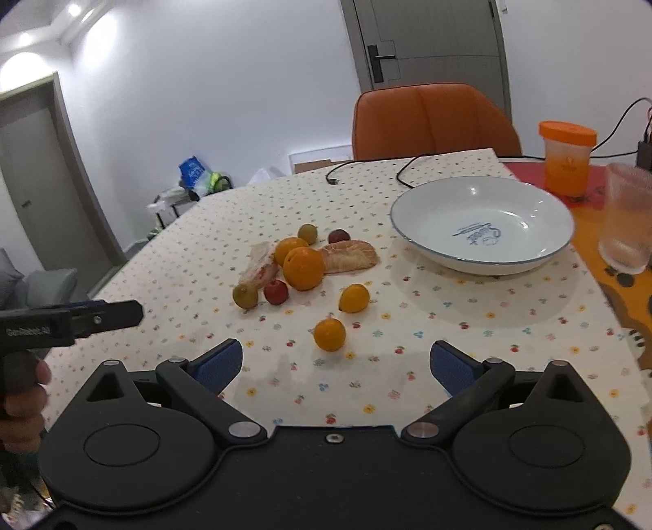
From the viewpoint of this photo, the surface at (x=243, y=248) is 411 mm away.
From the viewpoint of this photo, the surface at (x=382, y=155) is 660 mm away.
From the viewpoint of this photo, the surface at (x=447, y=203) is 357 mm away.
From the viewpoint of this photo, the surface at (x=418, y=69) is 1367 mm away.
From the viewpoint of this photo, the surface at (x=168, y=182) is 2027 mm away.
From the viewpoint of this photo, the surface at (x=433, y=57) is 1306 mm away.
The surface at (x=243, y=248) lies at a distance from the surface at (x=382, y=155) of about 414 mm.
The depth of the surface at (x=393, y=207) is 326 mm.
